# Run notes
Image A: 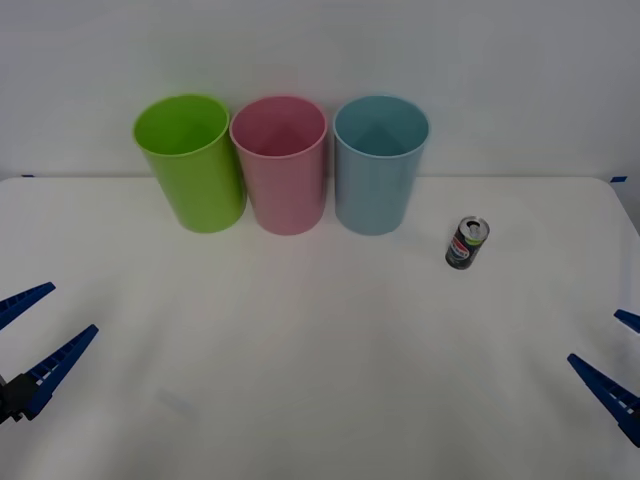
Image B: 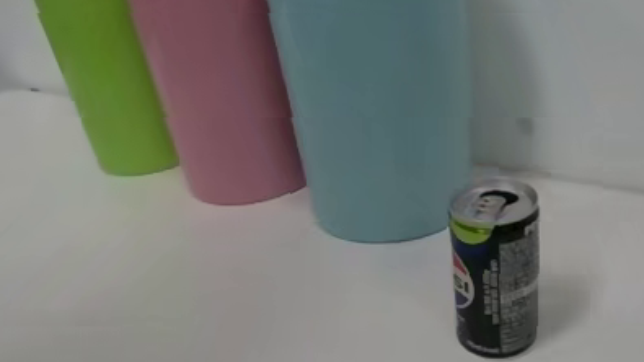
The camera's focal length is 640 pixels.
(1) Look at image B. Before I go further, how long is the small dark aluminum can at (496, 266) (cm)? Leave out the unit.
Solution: 11.2
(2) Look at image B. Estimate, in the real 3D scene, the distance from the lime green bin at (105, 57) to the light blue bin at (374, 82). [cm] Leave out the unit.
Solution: 33.4
